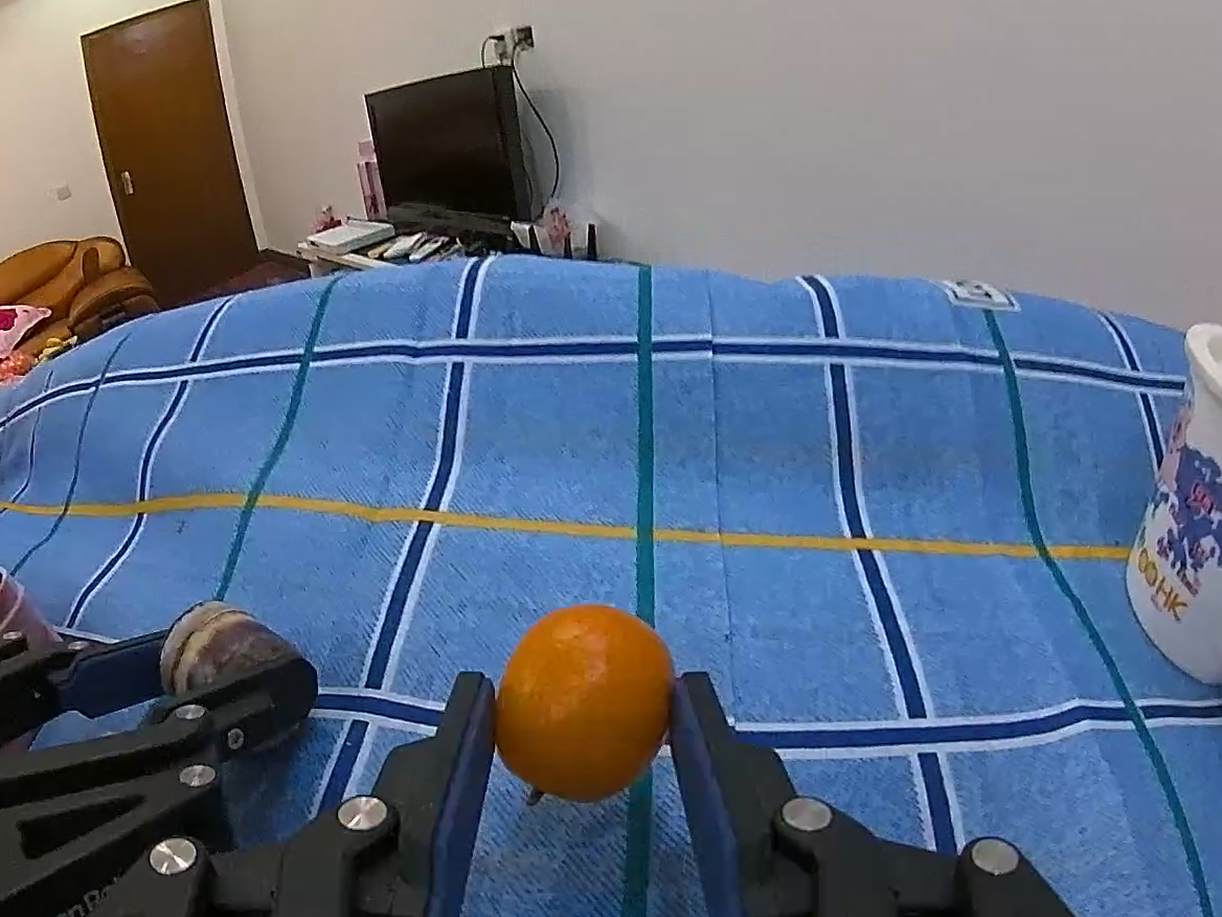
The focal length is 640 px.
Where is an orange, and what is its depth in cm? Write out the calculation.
Pixel: (590, 675)
Endpoints: (560, 797), (608, 606)
Apparent size = sqrt((608 - 560)^2 + (797 - 606)^2) = 197 px
Actual size: about 3.8 cm
Depth = focal length * actual size / apparent size = 640 * 3.8 / 197 = 12.3 cm
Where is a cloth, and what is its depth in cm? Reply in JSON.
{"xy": [829, 482], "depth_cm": 22.4}
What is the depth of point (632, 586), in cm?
20.0
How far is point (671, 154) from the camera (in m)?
1.256
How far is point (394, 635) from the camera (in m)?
0.191
